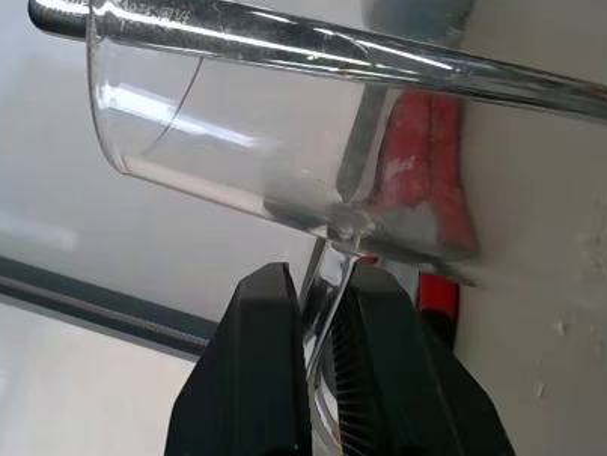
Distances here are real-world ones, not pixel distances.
Point (x=336, y=321) and point (x=50, y=301) are 717 mm apart.
Relative to the camera, point (x=205, y=376) sits at a depth of 70 mm.
The range from the camera to point (x=344, y=300) is 84 mm.
Point (x=101, y=324) is at a depth of 721 mm.
Ranking point (x=50, y=301) and point (x=336, y=321) by depth, the farther comes out as point (x=50, y=301).
Point (x=131, y=309) sits 716 mm from the camera.
In camera coordinates, point (x=399, y=304) has a depth of 81 mm.
Point (x=399, y=304) and point (x=131, y=309) sit about 679 mm from each other.
